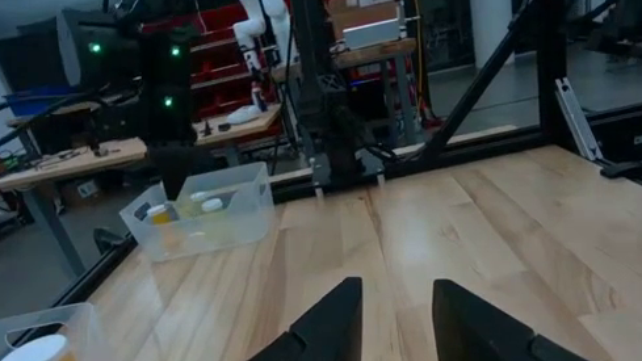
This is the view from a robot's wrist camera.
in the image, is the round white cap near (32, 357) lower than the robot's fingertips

yes

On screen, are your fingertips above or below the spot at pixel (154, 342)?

above

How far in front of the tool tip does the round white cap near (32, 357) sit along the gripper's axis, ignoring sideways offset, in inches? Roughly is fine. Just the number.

6

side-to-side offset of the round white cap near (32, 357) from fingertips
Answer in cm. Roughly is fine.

left 26

